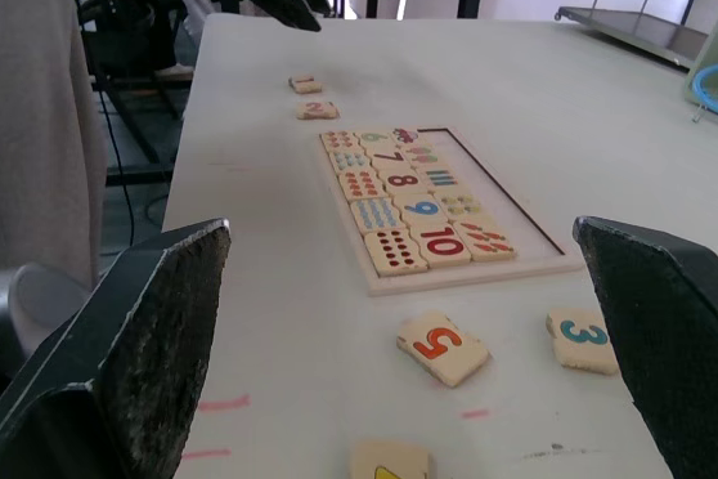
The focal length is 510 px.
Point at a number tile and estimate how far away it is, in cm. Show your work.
Location: (445, 349)
Endpoints: (406, 320), (474, 371)
Size in pixels = sqrt((474 - 406)^2 + (371 - 320)^2) = 85 px
True size: about 3.7 cm
Depth = focal length * true size / size in pixels = 510 * 3.7 / 85 = 22.2 cm
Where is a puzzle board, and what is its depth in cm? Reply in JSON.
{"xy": [451, 162], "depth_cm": 37.9}
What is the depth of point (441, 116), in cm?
46.3
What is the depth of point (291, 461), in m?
0.177
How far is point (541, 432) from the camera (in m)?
0.192
